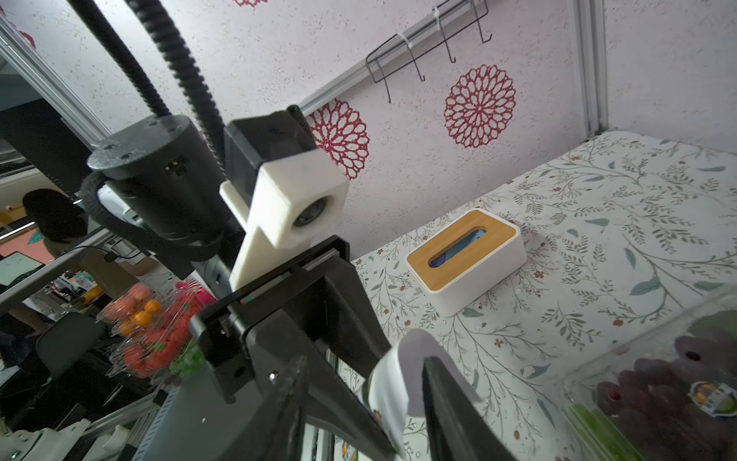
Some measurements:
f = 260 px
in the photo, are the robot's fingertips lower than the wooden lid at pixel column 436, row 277 yes
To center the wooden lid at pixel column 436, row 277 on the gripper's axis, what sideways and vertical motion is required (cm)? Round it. right: 12 / down: 18
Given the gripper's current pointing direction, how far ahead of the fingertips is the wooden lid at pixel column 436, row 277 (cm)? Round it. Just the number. 29
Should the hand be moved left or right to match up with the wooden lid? right
